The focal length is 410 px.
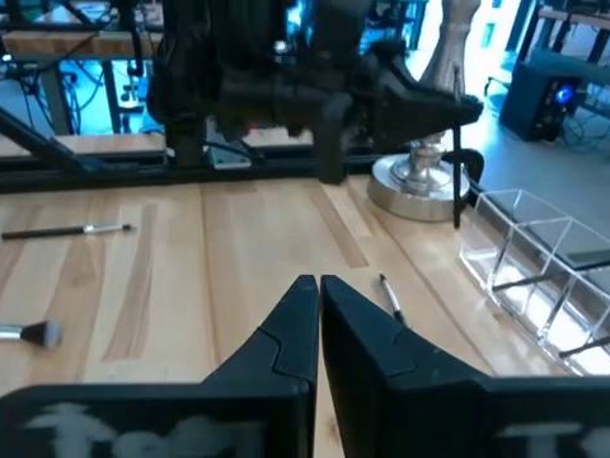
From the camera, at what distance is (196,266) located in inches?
16.23

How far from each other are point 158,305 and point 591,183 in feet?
9.69

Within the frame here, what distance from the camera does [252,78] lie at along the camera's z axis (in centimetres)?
33.7

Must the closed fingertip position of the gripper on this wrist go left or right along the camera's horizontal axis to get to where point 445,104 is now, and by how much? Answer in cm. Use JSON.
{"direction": "right", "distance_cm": 9.5}

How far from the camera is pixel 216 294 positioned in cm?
38.2

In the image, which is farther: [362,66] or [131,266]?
[131,266]

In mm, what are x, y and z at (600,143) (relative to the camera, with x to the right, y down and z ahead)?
(2163, -629, 3101)

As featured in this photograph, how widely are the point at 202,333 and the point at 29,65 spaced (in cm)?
147.5

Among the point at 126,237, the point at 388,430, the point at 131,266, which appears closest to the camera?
the point at 388,430

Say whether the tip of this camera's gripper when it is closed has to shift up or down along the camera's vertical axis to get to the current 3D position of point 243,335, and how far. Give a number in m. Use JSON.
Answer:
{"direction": "down", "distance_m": 0.071}

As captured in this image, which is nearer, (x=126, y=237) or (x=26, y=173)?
(x=126, y=237)

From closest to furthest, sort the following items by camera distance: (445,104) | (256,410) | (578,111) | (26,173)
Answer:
(256,410) → (445,104) → (26,173) → (578,111)

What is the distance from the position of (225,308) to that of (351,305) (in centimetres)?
29.9

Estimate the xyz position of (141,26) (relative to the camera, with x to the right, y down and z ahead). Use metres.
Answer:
(-0.567, -0.703, 1.394)

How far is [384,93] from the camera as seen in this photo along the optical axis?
0.969 ft

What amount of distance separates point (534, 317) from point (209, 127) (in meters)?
0.47

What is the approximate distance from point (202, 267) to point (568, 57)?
3.60 m

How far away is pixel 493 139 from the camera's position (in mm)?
3149

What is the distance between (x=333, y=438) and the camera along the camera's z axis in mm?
279

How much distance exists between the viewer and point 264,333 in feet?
0.24

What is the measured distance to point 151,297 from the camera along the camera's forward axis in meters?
0.37

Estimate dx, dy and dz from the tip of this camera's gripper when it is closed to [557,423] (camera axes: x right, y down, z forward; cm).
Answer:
(1.6, -0.1, -7.3)

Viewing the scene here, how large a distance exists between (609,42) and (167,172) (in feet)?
12.51

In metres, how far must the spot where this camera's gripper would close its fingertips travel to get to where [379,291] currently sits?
0.30

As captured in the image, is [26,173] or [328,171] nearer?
[328,171]

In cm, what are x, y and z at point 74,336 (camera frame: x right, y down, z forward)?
(-18.8, 8.7, 32.7)

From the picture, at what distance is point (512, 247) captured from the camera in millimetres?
481
